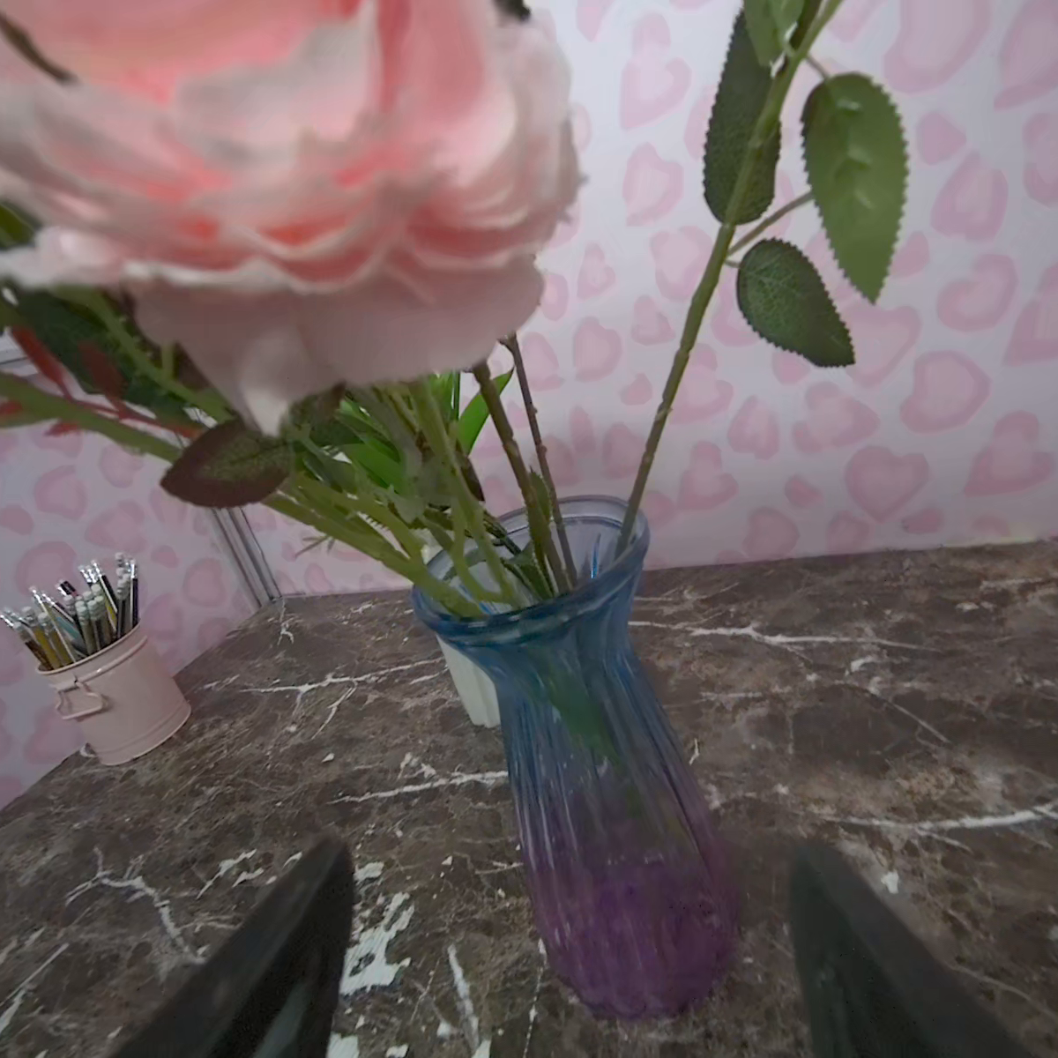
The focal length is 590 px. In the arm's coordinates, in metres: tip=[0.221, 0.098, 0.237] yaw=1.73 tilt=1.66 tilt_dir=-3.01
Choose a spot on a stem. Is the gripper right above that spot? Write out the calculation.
Stem: pixel (808, 38)
Where the gripper would land: (567, 868)
Error right in the picture ≈ 0.093 m
Error up in the picture ≈ 0.104 m
Picture right, in the arm's axes = (cos(yaw), sin(yaw)) = (cos(1.73), sin(1.73)) = (-0.159, 0.987)
Picture up, in the arm's axes = (-sin(yaw), cos(yaw)) = (-0.987, -0.159)
Move = error right * picture right + error up * picture up = 0.093 * (-0.159, 0.987) + 0.104 * (-0.987, -0.159) = (-0.117, 0.075) m
Target = tip + move = (0.221, 0.098) + (-0.117, 0.075) = (0.104, 0.173) m
Distance to move = sqrt((-0.117)^2 + 0.075^2) = 0.139 m
Lined up (within 0.02 m)? 0.139 >= 0.02, so no
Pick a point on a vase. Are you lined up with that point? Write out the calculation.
Vase: pixel (626, 861)
Where the gripper would land: (567, 868)
Error right in the picture ≈ -0.011 m, ignoring height (the point only appears right of the landing spot because of the viewpoint)
Error up in the picture ≈ 0.114 m
Picture right, in the arm's axes = (cos(yaw), sin(yaw)) = (cos(1.73), sin(1.73)) = (-0.159, 0.987)
Picture up, in the arm's axes = (-sin(yaw), cos(yaw)) = (-0.987, -0.159)
Move = error right * picture right + error up * picture up = -0.011 * (-0.159, 0.987) + 0.114 * (-0.987, -0.159) = (-0.111, -0.029) m
Target = tip + move = (0.221, 0.098) + (-0.111, -0.029) = (0.110, 0.069) m
Distance to move = sqrt((-0.111)^2 + (-0.029)^2) = 0.115 m
Lined up (within 0.02 m)? 0.115 >= 0.02, so no
